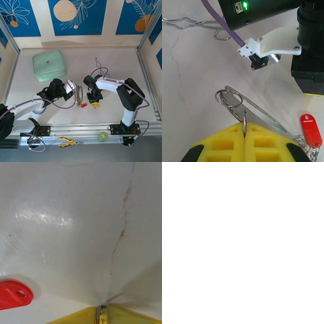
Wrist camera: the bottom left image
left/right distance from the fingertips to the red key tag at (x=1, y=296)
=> It comes to 6.4 centimeters to the left.
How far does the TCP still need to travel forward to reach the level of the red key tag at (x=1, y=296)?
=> About 0.8 centimeters, forward only.
